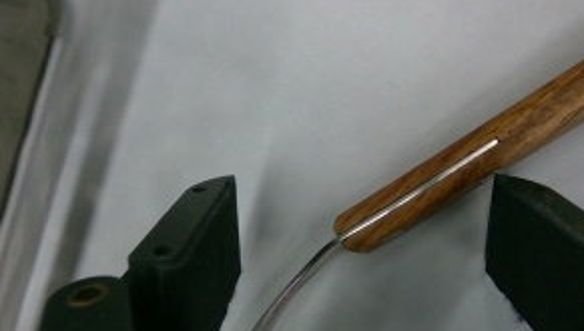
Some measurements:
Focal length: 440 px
The distance from the camera to the point at (568, 237) is 6.4 cm.
The distance from the camera to the knife at (546, 105) is 8.8 cm.
The range from the camera to the point at (163, 113) is 12.1 cm.
In the real scene, the point at (322, 283) and the knife at (546, 105) are separated by 6.9 cm, point to point.
The distance from the camera to the point at (322, 283) is 11.4 cm.
The depth of the point at (442, 167) is 9.4 cm.
The actual distance between the point at (113, 61) and the point at (442, 167) is close to 9.1 cm.
The actual distance between the point at (225, 113) and the point at (173, 231) is close to 5.0 cm.
